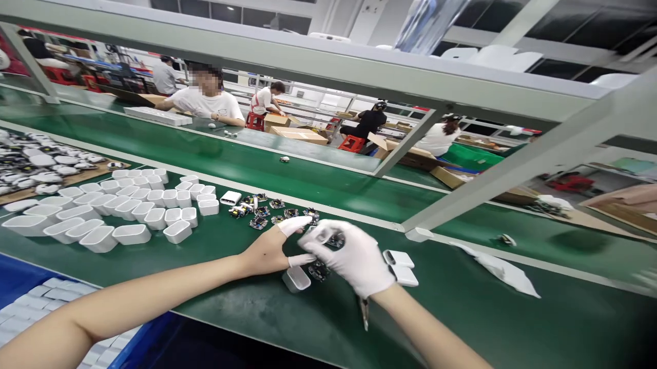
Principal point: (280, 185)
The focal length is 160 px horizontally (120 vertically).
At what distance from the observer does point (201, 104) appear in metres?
1.171

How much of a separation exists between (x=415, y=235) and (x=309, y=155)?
65.1 cm

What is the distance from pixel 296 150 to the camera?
36.80 inches

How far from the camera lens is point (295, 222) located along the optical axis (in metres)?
0.282

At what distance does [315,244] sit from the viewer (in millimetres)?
245

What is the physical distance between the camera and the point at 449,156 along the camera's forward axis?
3.234m

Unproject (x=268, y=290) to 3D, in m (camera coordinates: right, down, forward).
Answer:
(-0.021, 0.243, 0.284)

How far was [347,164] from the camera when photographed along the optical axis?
925mm

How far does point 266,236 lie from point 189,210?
0.200 m

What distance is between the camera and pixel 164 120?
91.8 centimetres

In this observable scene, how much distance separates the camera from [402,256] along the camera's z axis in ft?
1.234

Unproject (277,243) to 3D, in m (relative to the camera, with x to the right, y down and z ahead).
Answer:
(-0.005, 0.120, 0.257)

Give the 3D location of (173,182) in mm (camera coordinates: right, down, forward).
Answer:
(-341, -13, 517)

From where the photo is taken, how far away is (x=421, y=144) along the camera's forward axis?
2917 mm

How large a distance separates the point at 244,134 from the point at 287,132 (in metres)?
0.692
